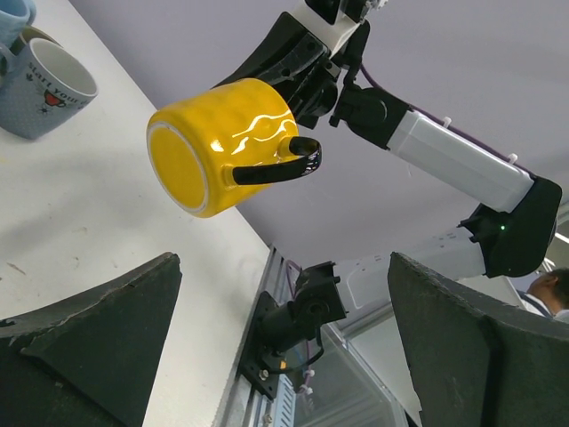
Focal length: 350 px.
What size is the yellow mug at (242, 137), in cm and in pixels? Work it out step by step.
Real span ~ 11.2 cm
Opposite edges: (156, 175), (292, 116)
Span in pixels = sqrt((292 - 156)**2 + (175 - 116)**2) = 148 px
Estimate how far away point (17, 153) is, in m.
0.346
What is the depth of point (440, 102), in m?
0.673
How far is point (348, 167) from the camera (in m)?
0.758
